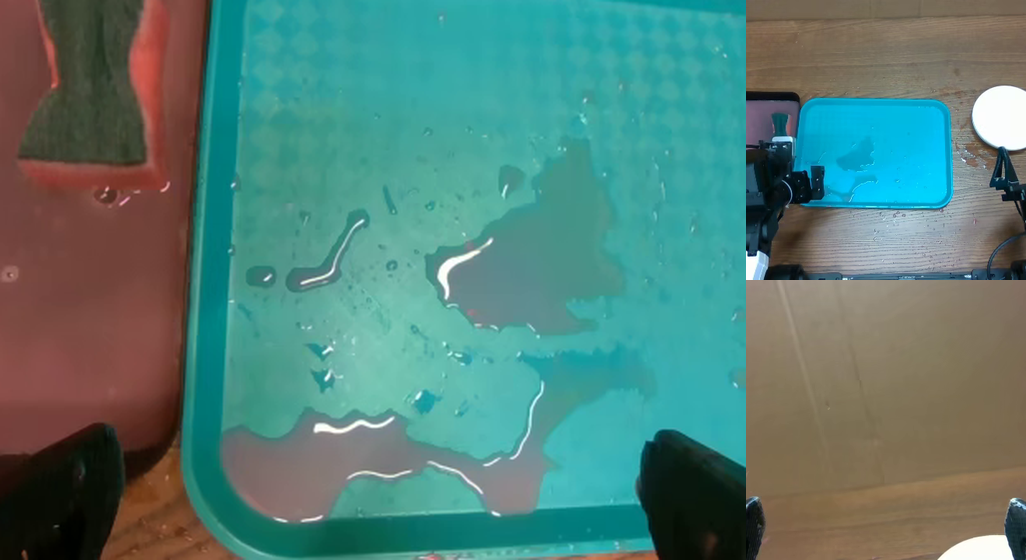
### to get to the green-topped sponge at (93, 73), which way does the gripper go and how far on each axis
left 120 mm, up 46 mm, forward 162 mm

